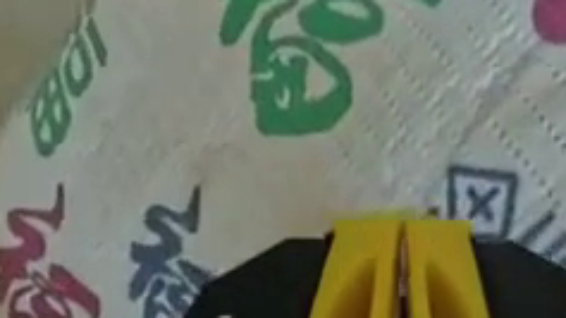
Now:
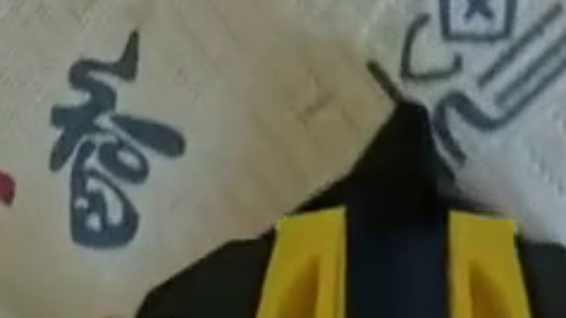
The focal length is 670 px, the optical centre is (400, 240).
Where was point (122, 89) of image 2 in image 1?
[187, 238]
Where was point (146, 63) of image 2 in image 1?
[206, 218]
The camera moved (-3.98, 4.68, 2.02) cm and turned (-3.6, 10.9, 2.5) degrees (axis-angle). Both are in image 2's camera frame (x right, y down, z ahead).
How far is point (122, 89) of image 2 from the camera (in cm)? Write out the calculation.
Same point in image 1: (187, 238)
Lens distortion: too large to triangulate
Depth ≈ 24.9 cm
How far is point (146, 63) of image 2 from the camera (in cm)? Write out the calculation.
Same point in image 1: (206, 218)
Lens distortion: too large to triangulate
Depth ≈ 24.4 cm
